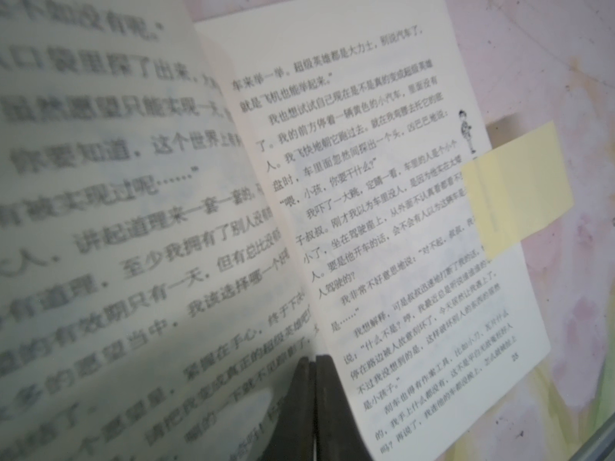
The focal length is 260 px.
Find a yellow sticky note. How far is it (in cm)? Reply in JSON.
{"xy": [516, 179], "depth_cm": 14.2}
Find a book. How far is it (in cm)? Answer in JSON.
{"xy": [213, 215], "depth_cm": 8.2}
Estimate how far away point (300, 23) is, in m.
0.11
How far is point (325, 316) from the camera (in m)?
0.11
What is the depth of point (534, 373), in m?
0.17
